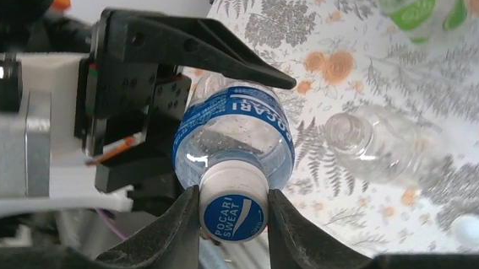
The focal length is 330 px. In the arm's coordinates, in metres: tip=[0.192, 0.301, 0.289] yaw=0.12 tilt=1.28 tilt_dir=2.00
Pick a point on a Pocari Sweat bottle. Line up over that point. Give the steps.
Pocari Sweat bottle: pixel (233, 148)
Spot straight below the gripper: (431, 224)
Offset right in the picture: about -0.001 m
Offset up in the picture: about 0.021 m
Picture right, in the arm's axes = (cos(yaw), sin(yaw)) = (cos(0.12), sin(0.12)) = (0.993, 0.120)
Picture up, in the arm's axes = (-sin(yaw), cos(yaw)) = (-0.120, 0.993)
Move = offset right * picture right + offset up * picture up = -0.001 * (0.993, 0.120) + 0.021 * (-0.120, 0.993) = (-0.004, 0.021) m
New position = tip + move = (0.192, 0.301) + (-0.004, 0.021) = (0.188, 0.322) m
Distance to move = sqrt((-0.004)^2 + 0.021^2) = 0.021 m
Lined up before moving (within 0.02 m)? 0.021 >= 0.02, so no
